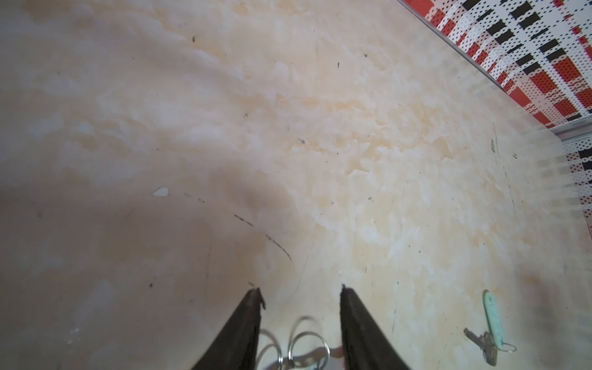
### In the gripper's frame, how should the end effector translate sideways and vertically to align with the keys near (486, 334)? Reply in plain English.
To center the keys near (486, 334) on the tool axis, the gripper moves 19.3cm to the right and 13.8cm down.

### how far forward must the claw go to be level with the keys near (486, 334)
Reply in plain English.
The axial distance from the jaws to the keys near (486, 334) is 6.2cm.

